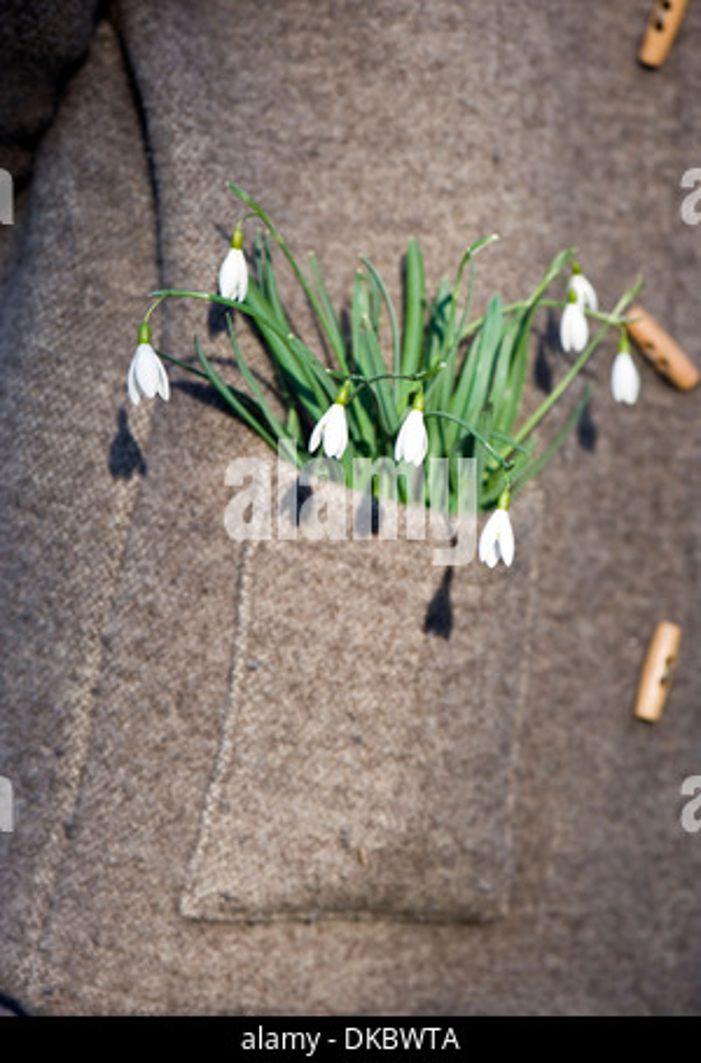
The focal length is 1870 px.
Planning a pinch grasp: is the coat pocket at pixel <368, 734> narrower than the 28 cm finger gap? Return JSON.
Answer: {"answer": true}
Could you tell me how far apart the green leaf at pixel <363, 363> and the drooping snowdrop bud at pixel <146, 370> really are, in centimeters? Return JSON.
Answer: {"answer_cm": 10}
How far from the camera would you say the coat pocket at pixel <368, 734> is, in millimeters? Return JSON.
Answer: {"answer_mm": 752}
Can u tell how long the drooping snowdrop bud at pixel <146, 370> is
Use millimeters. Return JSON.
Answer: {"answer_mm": 28}
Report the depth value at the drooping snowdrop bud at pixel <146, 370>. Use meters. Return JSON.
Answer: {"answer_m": 0.70}
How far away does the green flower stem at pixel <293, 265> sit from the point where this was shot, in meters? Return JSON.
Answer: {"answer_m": 0.74}
